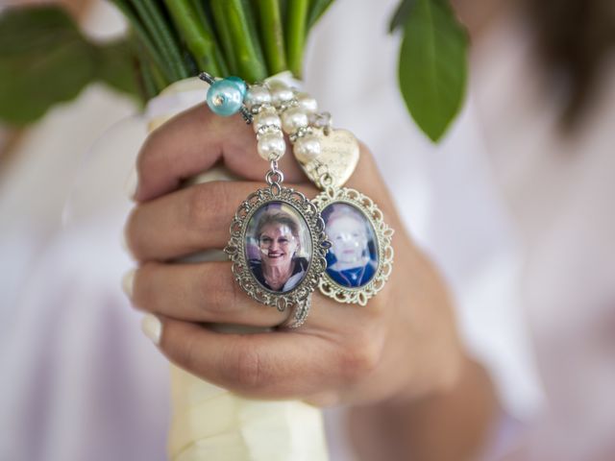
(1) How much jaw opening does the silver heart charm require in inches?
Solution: 0.7 inches.
